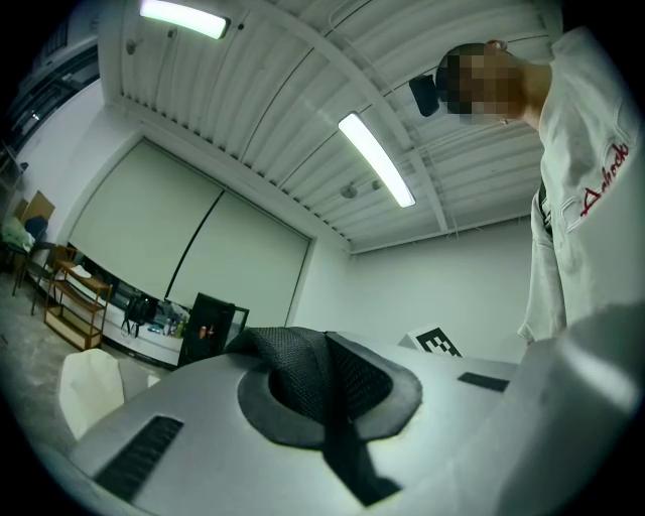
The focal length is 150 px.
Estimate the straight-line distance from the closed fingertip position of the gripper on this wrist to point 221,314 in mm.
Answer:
1748

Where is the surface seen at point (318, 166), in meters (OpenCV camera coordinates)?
(-0.076, -1.161, 1.805)

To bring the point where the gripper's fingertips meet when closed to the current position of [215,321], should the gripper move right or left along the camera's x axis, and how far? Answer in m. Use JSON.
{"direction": "left", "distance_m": 1.153}

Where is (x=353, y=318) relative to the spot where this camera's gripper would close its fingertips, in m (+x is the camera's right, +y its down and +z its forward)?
(0.511, 1.093, 2.538)

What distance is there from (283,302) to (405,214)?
2.390 metres

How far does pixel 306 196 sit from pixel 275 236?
0.837 meters

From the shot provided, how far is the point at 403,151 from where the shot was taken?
133.0 cm

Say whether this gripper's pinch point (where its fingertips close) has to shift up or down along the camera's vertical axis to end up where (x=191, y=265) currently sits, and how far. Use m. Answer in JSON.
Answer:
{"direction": "down", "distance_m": 0.062}

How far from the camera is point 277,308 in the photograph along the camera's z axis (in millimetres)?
2264

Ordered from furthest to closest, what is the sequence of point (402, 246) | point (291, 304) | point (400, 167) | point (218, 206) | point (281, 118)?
point (402, 246), point (291, 304), point (218, 206), point (400, 167), point (281, 118)

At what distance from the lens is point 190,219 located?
161.8 cm

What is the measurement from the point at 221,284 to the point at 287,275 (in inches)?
40.80

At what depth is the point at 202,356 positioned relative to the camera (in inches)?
45.83

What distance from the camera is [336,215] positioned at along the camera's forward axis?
2615 mm

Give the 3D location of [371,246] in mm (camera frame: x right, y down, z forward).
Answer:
(918, -198, 2932)

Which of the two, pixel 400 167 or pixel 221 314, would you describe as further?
pixel 400 167

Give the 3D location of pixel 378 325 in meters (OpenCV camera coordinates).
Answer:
(0.871, 1.118, 2.283)

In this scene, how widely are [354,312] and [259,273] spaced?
5.877 ft

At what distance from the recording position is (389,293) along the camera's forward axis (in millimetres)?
2408

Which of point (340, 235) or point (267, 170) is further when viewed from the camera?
point (340, 235)

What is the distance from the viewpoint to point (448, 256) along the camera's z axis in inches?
76.93

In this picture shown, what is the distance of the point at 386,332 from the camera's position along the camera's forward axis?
2140 millimetres

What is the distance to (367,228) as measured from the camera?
2.750 metres

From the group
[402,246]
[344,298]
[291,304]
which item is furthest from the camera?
[344,298]

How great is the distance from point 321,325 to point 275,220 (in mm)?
1981

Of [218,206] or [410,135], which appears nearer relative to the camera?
[410,135]

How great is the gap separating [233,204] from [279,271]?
128.3 cm
